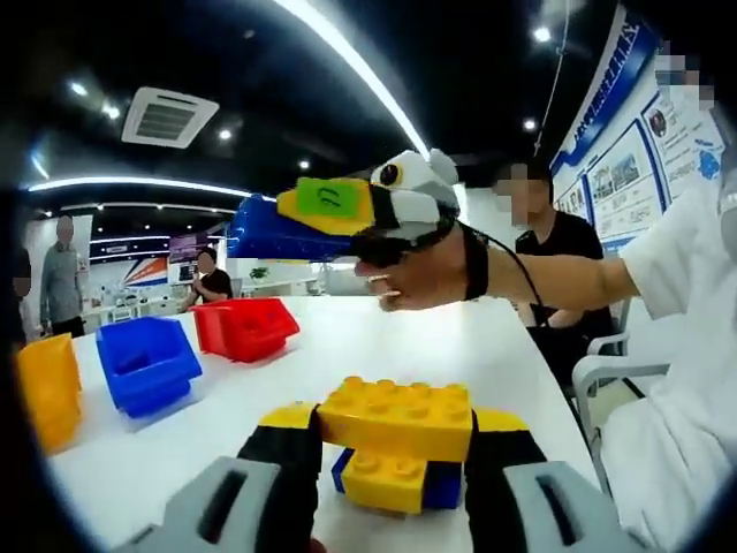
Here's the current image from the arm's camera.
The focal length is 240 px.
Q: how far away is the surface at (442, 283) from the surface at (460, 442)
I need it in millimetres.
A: 177 millimetres
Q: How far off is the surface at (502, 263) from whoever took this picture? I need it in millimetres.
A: 242 millimetres
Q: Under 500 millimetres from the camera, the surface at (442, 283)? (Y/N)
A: Y
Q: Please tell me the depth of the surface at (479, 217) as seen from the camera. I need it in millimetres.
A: 4135 millimetres
